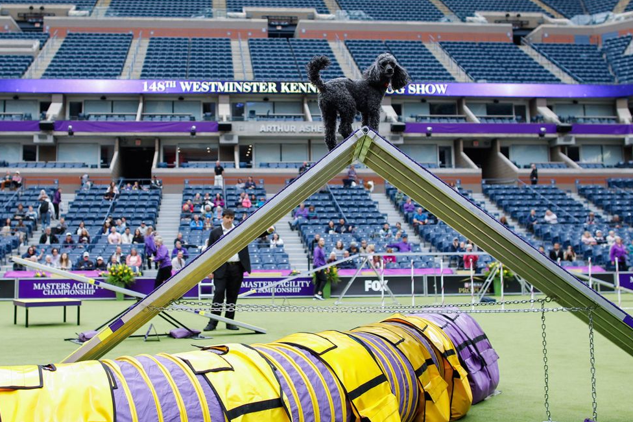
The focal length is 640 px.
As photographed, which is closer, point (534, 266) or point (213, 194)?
point (534, 266)

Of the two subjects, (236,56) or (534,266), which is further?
(236,56)

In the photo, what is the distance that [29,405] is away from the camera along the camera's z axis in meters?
2.82

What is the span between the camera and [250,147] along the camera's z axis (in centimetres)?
3244

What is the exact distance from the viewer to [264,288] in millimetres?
13077

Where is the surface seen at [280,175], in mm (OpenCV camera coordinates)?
(-1651, -1618, 29318)

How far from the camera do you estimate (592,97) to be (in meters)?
33.2

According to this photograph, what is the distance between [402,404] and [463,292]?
13335mm

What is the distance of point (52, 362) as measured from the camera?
7.25 metres

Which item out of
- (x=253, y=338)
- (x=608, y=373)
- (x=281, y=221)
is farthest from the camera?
(x=281, y=221)

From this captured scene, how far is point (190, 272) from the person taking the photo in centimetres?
467

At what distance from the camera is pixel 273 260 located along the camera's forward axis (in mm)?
20222

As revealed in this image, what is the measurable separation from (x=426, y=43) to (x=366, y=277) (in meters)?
22.7

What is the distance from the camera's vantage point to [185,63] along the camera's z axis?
3304 cm

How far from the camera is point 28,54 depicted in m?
33.3

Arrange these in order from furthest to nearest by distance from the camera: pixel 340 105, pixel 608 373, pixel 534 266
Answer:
1. pixel 608 373
2. pixel 340 105
3. pixel 534 266

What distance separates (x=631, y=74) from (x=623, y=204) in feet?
32.5

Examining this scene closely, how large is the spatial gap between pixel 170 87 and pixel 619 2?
27.9 meters

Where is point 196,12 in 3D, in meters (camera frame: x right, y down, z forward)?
(-6.88, -11.42, 36.49)

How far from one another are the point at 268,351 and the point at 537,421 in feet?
7.75

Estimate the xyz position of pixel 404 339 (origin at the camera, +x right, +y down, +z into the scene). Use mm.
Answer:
(642, 936, 4703)

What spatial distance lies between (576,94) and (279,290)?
2305cm

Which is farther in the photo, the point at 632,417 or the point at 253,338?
the point at 253,338
